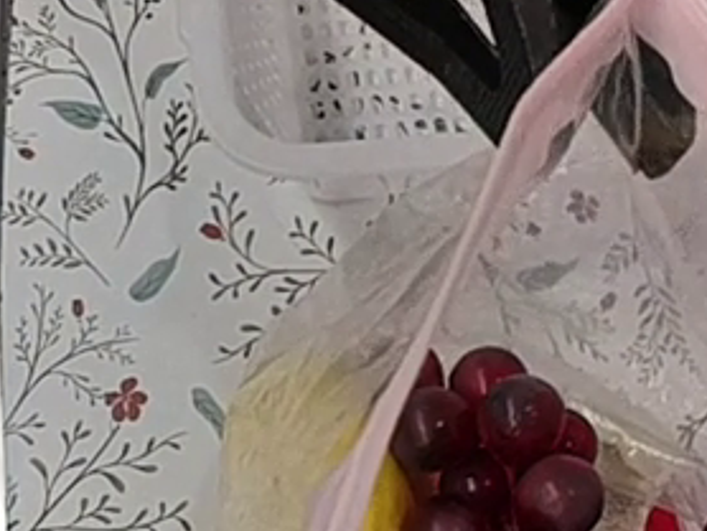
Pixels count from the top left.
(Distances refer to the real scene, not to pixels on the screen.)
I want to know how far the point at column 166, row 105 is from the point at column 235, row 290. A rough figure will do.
That's roughly 10 cm.
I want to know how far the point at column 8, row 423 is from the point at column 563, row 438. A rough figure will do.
That's roughly 25 cm.
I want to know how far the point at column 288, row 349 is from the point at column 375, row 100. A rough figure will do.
That's roughly 13 cm.
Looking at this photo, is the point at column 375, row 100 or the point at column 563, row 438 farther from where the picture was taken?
The point at column 375, row 100 is further away.
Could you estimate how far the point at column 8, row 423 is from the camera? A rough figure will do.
Roughly 36 cm from the viewpoint.
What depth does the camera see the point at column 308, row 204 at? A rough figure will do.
That's 40 cm.
